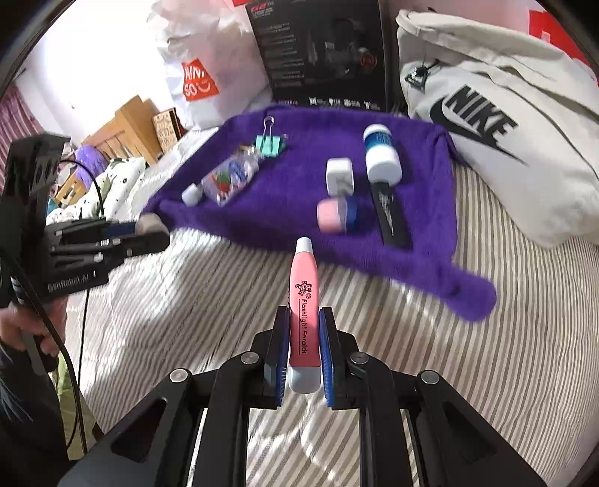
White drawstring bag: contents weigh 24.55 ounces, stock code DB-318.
[request] Let me know the depth of the spot at column 272, row 109. Roughly is fine.
[reply] 310 millimetres
[request] Tell me if the spot at column 256, row 86 is beyond 200 millimetres from the camera. (Y/N)
[reply] Y
[request] Is the spot at column 367, row 61 nearer to the camera than the spot at column 447, row 81, or the other way round?
[reply] The spot at column 447, row 81
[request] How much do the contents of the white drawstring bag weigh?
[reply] The contents of the white drawstring bag weigh 24.55 ounces.
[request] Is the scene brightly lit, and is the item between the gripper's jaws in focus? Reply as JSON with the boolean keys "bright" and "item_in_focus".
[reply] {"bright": true, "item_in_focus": true}
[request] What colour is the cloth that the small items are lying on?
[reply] Purple
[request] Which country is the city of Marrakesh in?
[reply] Marrakesh is in Morocco.
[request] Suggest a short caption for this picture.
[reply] Gripper holding a pen-like tube over a bed
[request] Could you estimate how far the pink flashlight pen at column 304, row 300 is from the camera? Roughly is fine.
[reply] 122 millimetres
